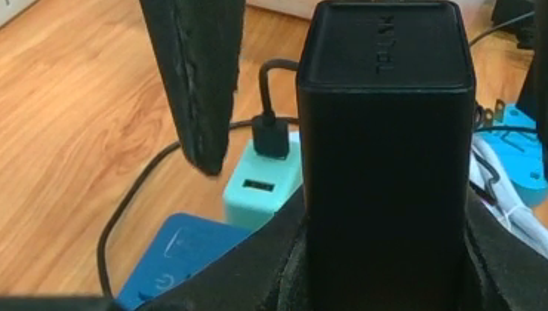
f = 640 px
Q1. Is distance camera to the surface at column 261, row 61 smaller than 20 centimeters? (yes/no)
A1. No.

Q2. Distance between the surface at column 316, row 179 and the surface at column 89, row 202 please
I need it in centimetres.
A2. 27.9 centimeters.

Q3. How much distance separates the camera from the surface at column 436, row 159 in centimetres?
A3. 9.1 centimeters.

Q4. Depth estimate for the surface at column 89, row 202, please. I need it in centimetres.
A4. 35.6 centimeters.

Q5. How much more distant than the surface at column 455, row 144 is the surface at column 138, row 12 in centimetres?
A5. 39.1 centimeters.

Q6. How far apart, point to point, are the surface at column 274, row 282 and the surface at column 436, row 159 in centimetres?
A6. 2.8 centimeters.

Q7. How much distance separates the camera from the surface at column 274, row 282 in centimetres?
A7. 8.6 centimeters.

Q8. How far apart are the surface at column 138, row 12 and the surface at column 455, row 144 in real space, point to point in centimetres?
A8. 42.2 centimeters.

